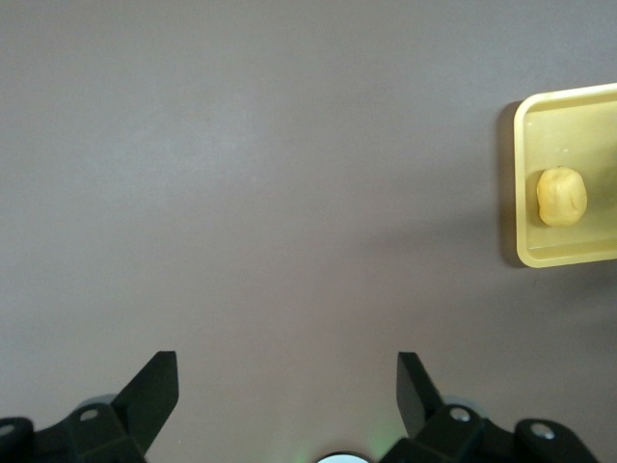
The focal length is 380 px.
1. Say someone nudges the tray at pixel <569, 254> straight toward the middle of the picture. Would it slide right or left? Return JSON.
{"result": "left"}
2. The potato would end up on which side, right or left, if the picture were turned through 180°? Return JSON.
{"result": "left"}
